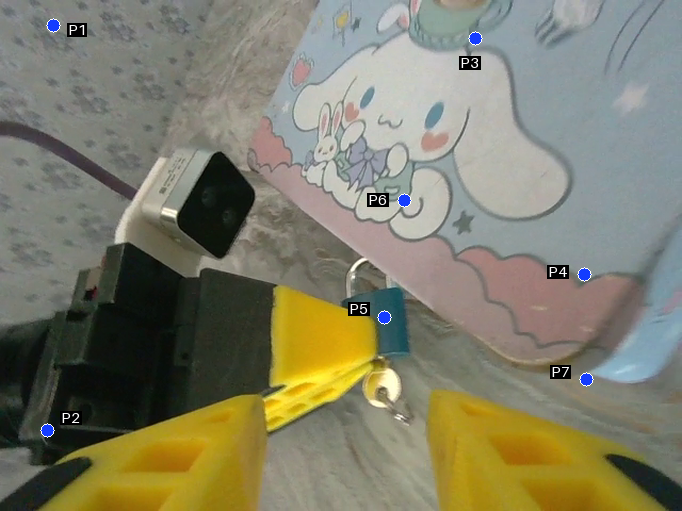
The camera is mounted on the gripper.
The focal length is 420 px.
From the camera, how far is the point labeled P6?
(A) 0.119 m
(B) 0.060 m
A
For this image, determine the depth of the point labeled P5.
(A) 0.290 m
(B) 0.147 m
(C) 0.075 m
B
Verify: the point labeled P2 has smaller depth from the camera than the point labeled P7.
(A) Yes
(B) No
A
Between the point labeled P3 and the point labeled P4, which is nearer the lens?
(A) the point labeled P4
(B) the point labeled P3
A
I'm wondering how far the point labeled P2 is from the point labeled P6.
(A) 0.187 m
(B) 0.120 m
B
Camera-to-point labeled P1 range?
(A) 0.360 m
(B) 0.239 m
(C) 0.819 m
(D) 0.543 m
D
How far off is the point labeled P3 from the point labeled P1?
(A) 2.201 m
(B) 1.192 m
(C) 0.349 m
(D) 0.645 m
D
